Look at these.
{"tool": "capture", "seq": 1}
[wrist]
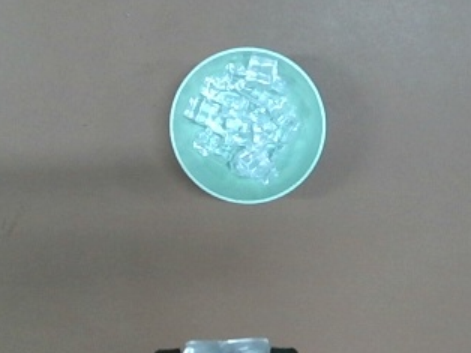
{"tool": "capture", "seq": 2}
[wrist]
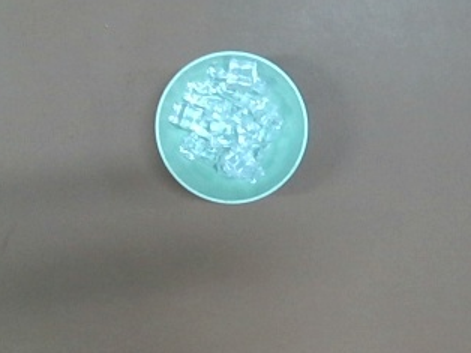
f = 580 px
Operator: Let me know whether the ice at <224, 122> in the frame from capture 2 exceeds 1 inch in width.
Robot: Yes
